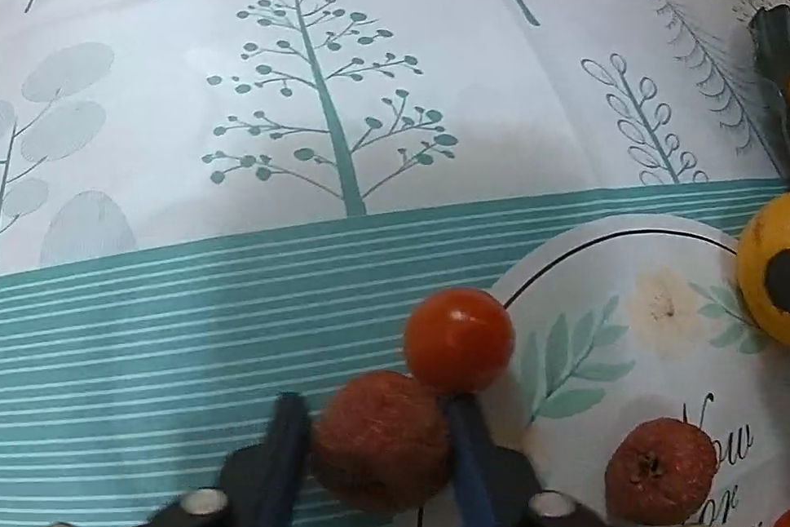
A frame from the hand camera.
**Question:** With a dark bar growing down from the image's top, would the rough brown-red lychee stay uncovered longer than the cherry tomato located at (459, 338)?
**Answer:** yes

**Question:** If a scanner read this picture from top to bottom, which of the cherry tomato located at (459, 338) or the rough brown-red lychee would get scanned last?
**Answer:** the rough brown-red lychee

